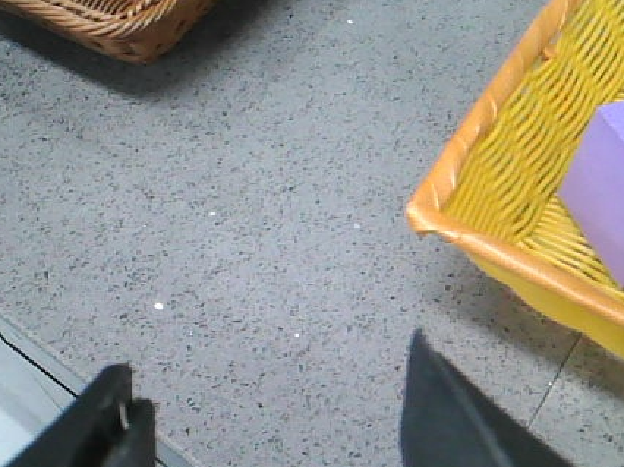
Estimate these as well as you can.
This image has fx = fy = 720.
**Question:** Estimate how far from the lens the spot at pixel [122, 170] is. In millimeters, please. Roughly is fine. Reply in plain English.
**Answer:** 420 mm from the camera.

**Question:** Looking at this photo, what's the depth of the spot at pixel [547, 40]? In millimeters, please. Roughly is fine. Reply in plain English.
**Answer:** Close to 381 mm.

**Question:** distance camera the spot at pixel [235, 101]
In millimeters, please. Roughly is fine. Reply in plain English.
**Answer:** Roughly 449 mm.

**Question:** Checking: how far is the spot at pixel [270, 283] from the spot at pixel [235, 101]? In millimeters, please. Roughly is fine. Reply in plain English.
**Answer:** It's about 136 mm.

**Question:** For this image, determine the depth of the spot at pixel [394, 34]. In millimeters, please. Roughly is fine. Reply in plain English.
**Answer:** It's about 481 mm away.

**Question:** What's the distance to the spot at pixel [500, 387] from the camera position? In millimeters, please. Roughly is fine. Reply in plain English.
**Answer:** It's roughly 338 mm from the lens.

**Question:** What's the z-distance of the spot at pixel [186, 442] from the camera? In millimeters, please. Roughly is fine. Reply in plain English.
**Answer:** Estimated at 326 mm.

